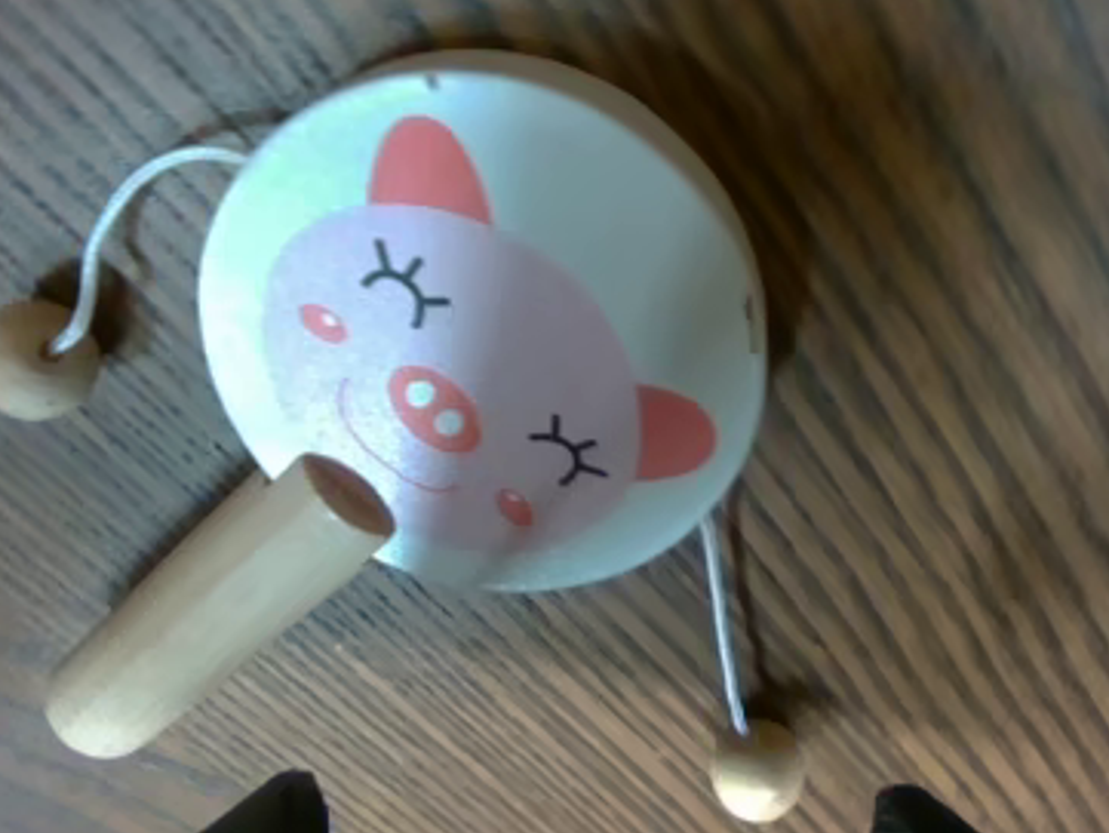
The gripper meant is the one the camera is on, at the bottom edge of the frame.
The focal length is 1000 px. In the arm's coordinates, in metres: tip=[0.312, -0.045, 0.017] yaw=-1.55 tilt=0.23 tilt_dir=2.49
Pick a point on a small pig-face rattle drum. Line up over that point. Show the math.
Small pig-face rattle drum: pixel (480, 293)
Where the gripper would land: (630, 622)
Offset right in the picture ≈ -0.013 m
Offset up in the picture ≈ 0.046 m
Picture right, in the arm's axes = (cos(yaw), sin(yaw)) = (cos(-1.55), sin(-1.55)) = (0.021, -1.000)
Picture up, in the arm's axes = (-sin(yaw), cos(yaw)) = (1.000, 0.021)
Move = offset right × picture right + offset up × picture up = -0.013 × (0.021, -1.000) + 0.046 × (1.000, 0.021) = (0.046, 0.014) m
New position = tip + move = (0.312, -0.045) + (0.046, 0.014) = (0.358, -0.031) m
Length of the move = √(0.046² + 0.014²) = 0.048 m
Lined up to begin with (within 0.02 m)? 0.048 ≥ 0.02, so no
